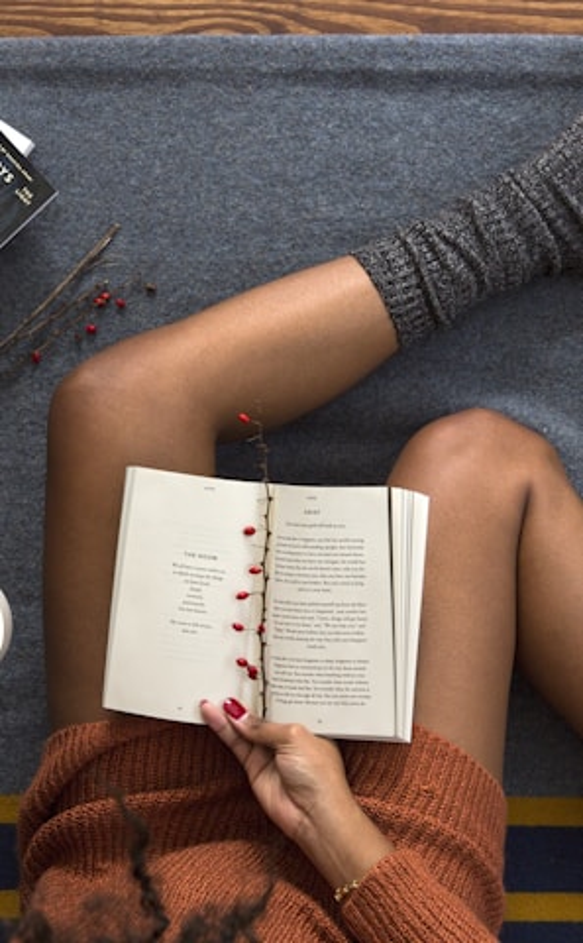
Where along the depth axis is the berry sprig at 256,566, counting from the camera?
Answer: 1.50 meters.
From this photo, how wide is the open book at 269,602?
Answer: 0.26 meters.
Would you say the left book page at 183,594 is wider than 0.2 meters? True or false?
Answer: False.
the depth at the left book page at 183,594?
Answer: 1.48 meters.
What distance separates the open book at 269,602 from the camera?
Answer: 1.50 meters.
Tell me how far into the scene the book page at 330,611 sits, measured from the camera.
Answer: 1.49 meters.
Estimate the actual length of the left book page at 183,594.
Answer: 0.21 meters.
